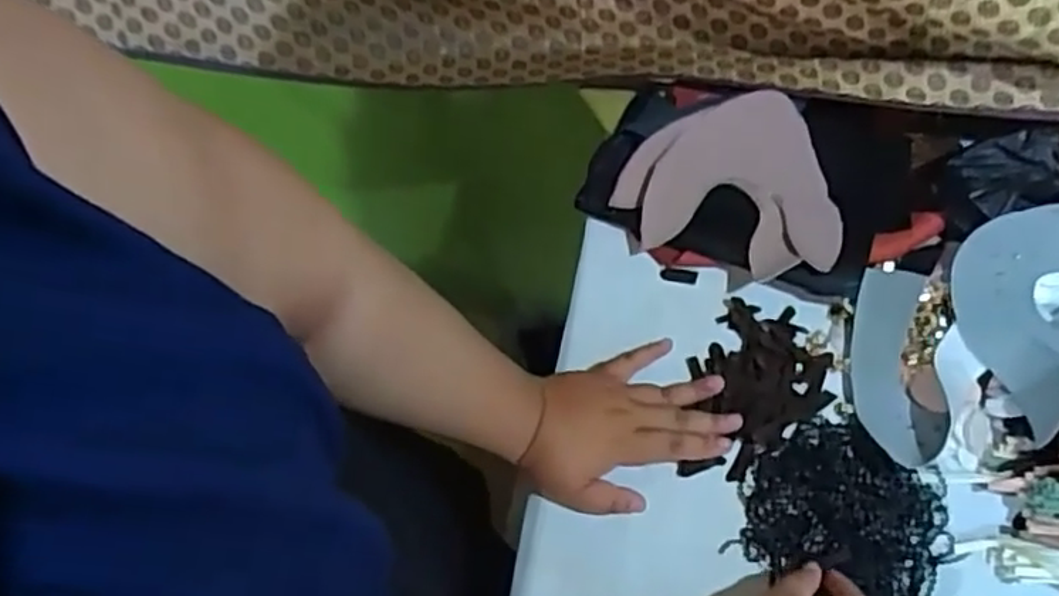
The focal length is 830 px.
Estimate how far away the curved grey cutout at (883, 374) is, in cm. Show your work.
Edge pixels: (878, 268), (910, 468)
Real span ≈ 16.2 cm
Span in pixels = √((910 - 878)² + (468 - 268)²) = 203 px
Depth = focal length · real span / span in pixels = 830 · 16.2 / 203 = 66.2 cm
